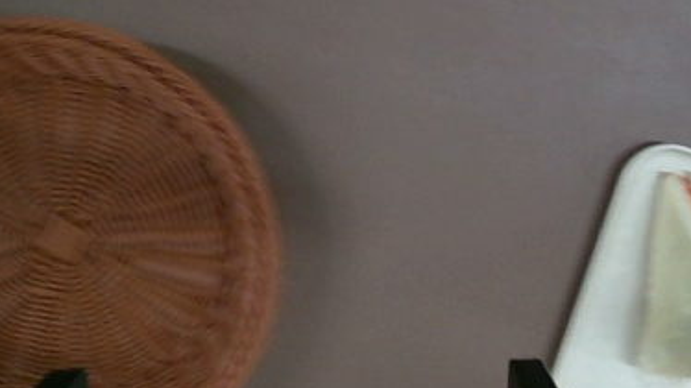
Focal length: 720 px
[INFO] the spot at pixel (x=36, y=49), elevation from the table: 0.05 m
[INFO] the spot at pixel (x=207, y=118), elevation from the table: 0.06 m
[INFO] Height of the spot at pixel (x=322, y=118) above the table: 0.00 m
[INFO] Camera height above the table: 0.49 m
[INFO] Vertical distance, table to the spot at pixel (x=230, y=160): 0.06 m
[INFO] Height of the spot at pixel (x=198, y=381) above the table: 0.04 m
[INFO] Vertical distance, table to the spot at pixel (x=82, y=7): 0.00 m
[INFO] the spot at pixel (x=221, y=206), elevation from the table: 0.02 m
